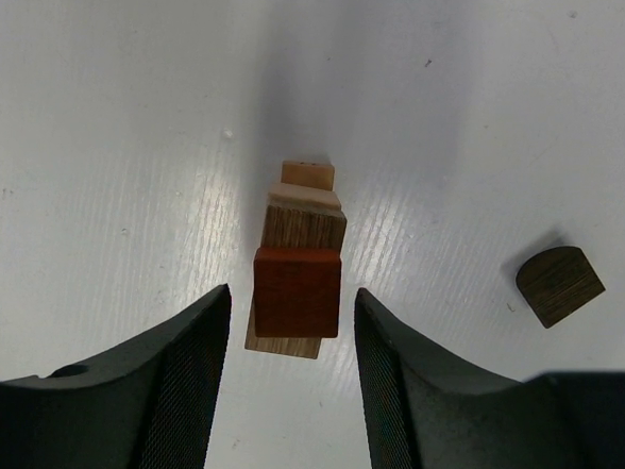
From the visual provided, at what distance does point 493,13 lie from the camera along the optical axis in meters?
0.188

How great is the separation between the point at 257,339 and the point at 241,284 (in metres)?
0.059

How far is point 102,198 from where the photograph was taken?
203 mm

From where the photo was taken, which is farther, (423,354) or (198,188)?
(198,188)

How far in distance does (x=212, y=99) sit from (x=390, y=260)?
4.66 inches

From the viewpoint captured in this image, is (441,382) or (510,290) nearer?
(441,382)

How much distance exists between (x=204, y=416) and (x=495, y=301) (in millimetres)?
176

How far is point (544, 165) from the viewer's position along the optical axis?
0.208 meters

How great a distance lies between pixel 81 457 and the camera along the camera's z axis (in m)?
0.056

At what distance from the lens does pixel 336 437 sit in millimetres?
249

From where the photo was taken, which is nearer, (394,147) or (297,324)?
(297,324)

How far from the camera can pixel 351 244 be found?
0.215m

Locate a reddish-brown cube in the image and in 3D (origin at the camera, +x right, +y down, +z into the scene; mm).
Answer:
(298,292), at (-5, 20, 141)

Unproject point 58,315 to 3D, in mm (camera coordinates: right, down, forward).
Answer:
(-136, 43, 219)

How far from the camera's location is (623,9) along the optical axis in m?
0.190

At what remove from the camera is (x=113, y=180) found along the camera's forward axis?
201mm

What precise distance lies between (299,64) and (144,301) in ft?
0.470

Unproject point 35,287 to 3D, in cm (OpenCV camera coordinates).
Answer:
(-14.6, 2.8, 21.4)
